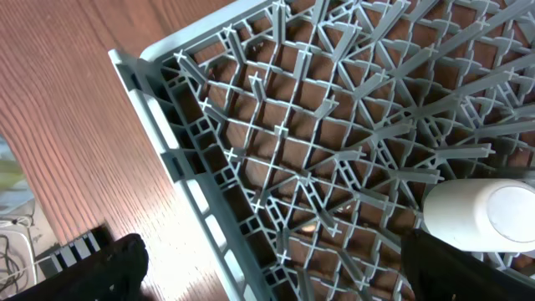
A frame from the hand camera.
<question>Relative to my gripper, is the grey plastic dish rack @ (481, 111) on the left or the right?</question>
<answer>right</answer>
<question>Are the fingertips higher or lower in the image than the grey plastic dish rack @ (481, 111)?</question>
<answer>lower</answer>
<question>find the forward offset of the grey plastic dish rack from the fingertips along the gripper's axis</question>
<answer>23 cm</answer>
